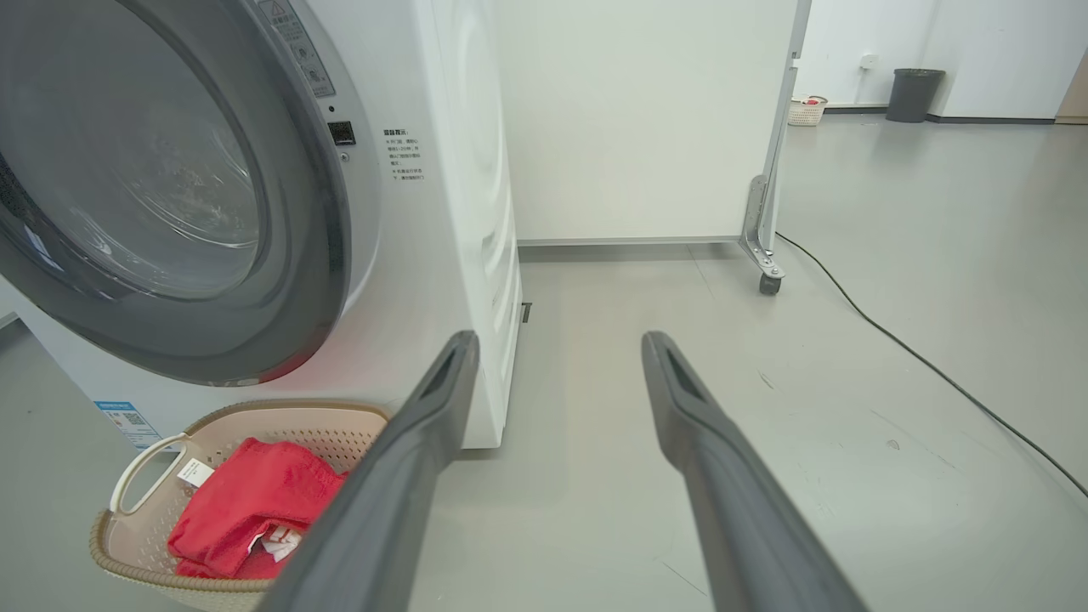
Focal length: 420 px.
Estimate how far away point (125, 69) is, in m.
0.347
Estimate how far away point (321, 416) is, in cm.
52.3
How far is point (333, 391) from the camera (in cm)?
51.7
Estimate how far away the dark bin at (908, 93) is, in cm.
253.0
